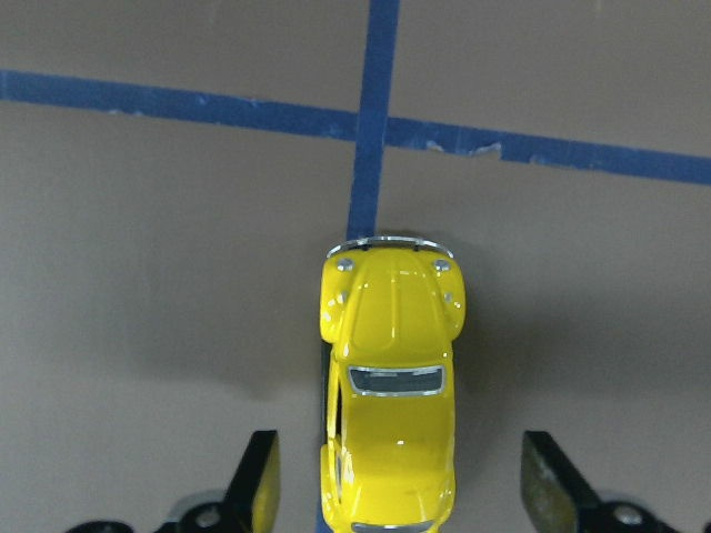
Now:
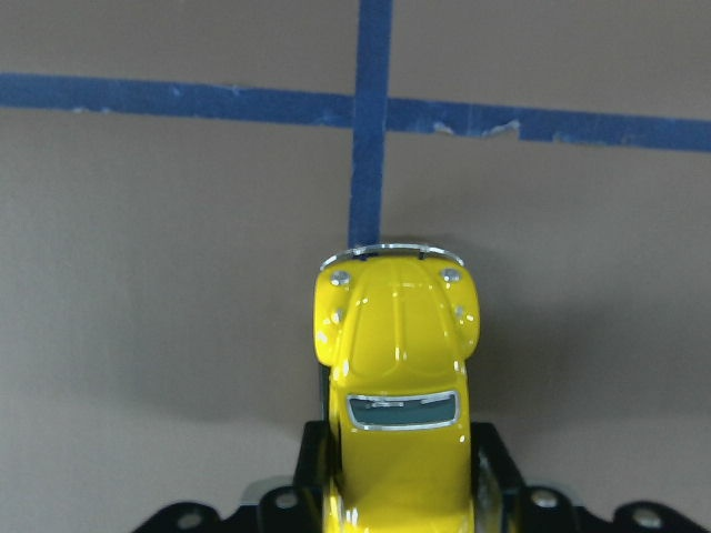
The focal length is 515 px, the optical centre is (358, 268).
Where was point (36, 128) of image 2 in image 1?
[74, 125]
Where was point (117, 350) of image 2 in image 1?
[134, 327]
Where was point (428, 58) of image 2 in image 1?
[424, 84]
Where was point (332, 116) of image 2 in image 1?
[338, 129]
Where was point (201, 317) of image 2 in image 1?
[212, 301]
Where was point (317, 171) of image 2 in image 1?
[322, 177]
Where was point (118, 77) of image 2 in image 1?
[151, 84]
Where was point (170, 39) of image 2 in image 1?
[199, 54]
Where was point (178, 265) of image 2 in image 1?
[194, 254]
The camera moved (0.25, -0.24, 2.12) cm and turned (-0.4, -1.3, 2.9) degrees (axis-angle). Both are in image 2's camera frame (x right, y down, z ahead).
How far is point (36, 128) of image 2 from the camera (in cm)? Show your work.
In image 1: (74, 125)
Lens distortion: small
With the camera's turn undone = (74, 125) rotated by (0.4, 1.3, -2.9) degrees = (82, 137)
Parallax in x = 82 - 36 = 46 px
Pixels from centre = 82 - 358 = -276 px
Depth = (focal length * move right - pixels from centre * move ahead) / parallax = (515 * 0.25 - (-276) * 2.12) / 46 = (128.75 - (-585.12)) / 46 = 713.87 / 46 = 15.5 cm
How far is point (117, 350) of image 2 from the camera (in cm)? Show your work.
In image 1: (134, 327)
Lens distortion: small
With the camera's turn undone = (134, 327) rotated by (0.4, 1.3, -2.9) degrees = (151, 334)
Parallax in x = 151 - 117 = 34 px
Pixels from centre = 151 - 358 = -207 px
Depth = (focal length * move right - pixels from centre * move ahead) / parallax = (515 * 0.25 - (-207) * 2.12) / 34 = (128.75 - (-438.84)) / 34 = 567.59 / 34 = 16.7 cm
